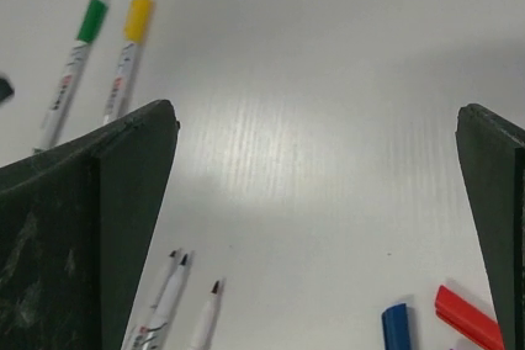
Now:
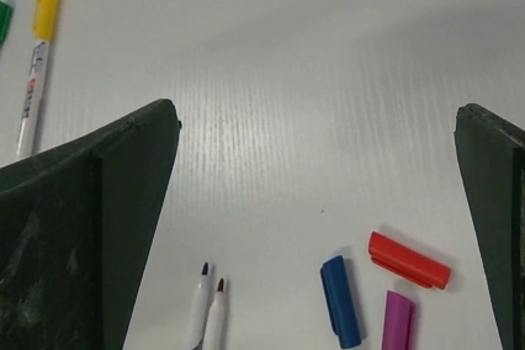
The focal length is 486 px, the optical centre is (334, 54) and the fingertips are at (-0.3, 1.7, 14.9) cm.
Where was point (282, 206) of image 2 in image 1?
[349, 243]
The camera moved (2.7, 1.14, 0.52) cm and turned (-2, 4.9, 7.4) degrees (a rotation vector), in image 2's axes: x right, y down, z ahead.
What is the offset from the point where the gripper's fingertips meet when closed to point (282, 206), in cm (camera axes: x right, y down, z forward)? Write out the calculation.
Match in image 1: (349, 243)
Lens distortion: small
With the camera's turn undone = (349, 243) rotated by (2, -4.9, -7.4) degrees = (330, 223)
Shift in x = 330 - 282 = 48 px
Pixels from centre = 330 - 334 = -4 px
Depth = (focal length * move right - pixels from centre * move ahead) / shift = (486 * 2.7 - (-4) * 0.52) / 48 = (1312.2 - (-2.08)) / 48 = 1314.28 / 48 = 27.4 cm
Right of the camera = (x - centre x) * depth / focal length = (282 - 334) * 27.4 / 486 = -2.9 cm
Down from the camera = (y - centre y) * depth / focal length = (206 - 54) * 27.4 / 486 = 8.6 cm
From the fingertips = (right, down, depth) - fingertips = (-2.9, 8.6, 27.4) - (-0.3, 1.7, 14.9) = (-2.6, 6.9, 12.5) cm
If I closed now, would that point be between the fingertips? no
